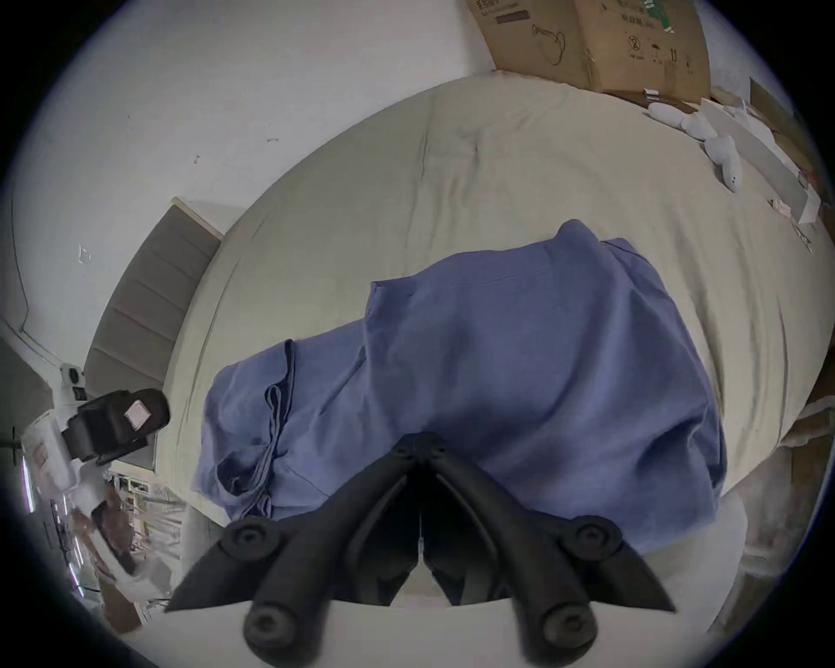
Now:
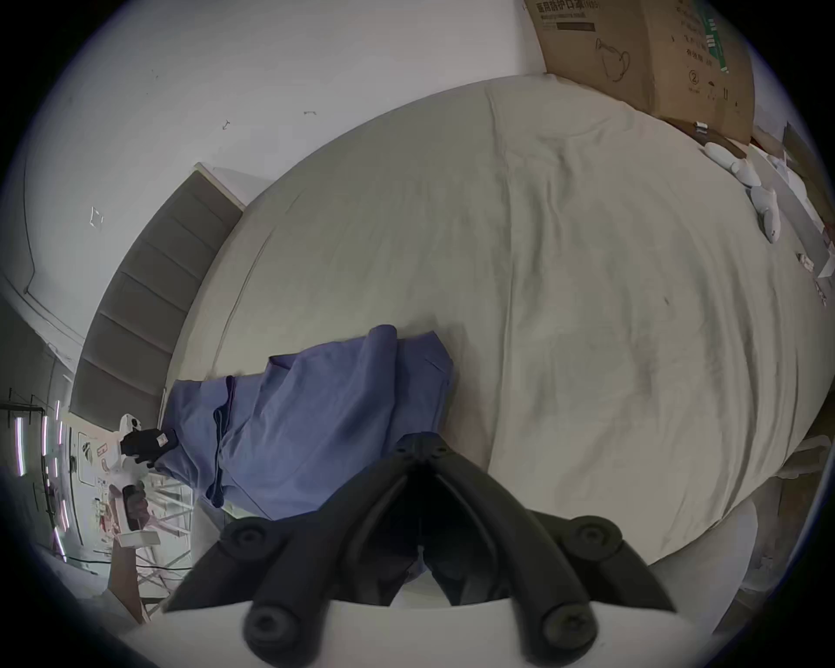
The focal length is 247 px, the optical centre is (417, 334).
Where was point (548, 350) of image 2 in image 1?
[426, 340]
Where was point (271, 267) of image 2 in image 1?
[236, 292]
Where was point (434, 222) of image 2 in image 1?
[351, 235]
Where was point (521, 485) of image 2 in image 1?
hidden
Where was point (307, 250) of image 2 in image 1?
[261, 274]
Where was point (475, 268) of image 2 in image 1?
[374, 273]
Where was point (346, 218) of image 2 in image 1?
[291, 241]
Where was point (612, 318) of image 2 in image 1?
[499, 299]
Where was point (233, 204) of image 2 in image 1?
[212, 234]
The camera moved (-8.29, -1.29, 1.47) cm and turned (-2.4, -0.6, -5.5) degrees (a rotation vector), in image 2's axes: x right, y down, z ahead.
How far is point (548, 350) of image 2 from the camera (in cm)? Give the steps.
Same point in image 1: (426, 340)
Lens distortion: too large to triangulate
Estimated depth ≈ 15.6 cm
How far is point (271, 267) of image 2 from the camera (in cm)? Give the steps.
Same point in image 1: (236, 292)
Lens distortion: too large to triangulate
Estimated depth ≈ 39.3 cm
